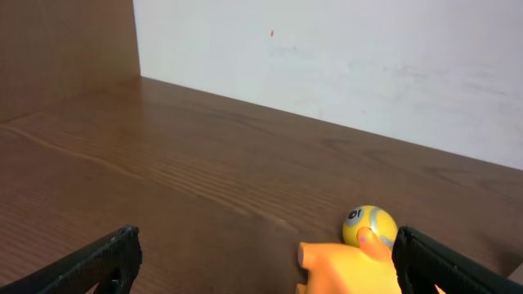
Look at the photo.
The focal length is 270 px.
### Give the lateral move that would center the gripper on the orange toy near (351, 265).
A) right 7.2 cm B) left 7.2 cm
A

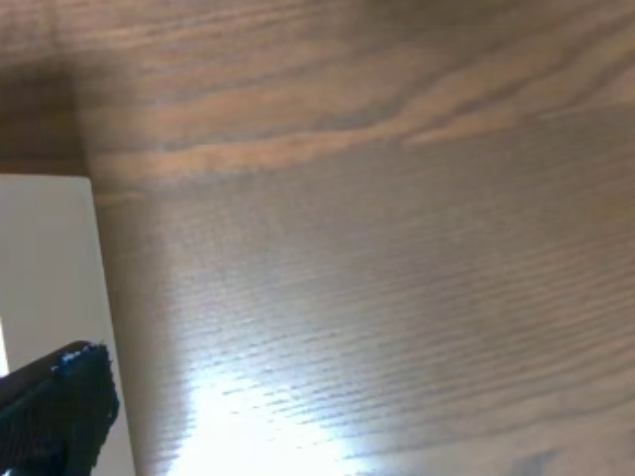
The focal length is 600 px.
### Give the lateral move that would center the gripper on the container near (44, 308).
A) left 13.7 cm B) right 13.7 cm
A

